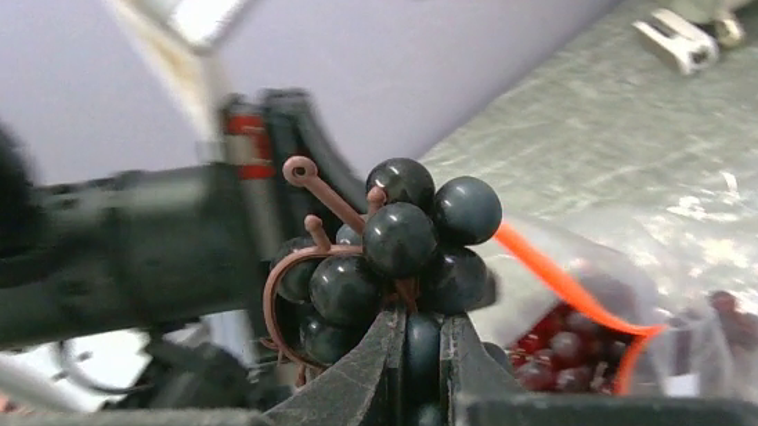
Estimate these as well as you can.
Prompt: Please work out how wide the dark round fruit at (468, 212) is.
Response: 17 mm

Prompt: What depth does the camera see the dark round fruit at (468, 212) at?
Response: 134 mm

